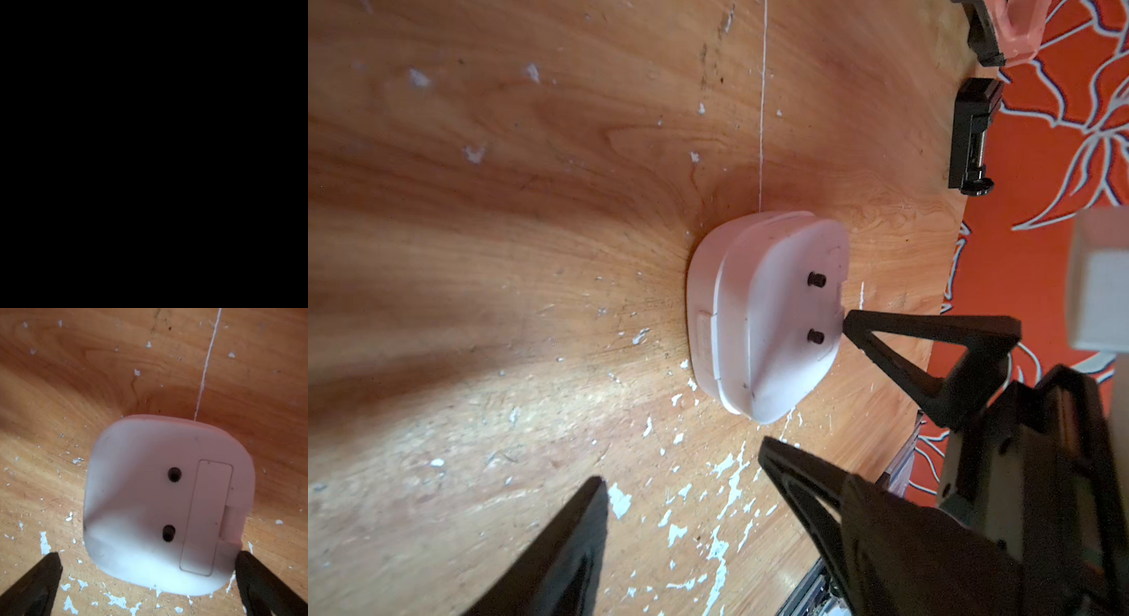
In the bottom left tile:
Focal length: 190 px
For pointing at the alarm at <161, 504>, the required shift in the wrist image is up.
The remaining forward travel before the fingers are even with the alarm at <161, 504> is 1.3 cm.
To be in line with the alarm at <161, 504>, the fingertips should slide 0.6 cm right.
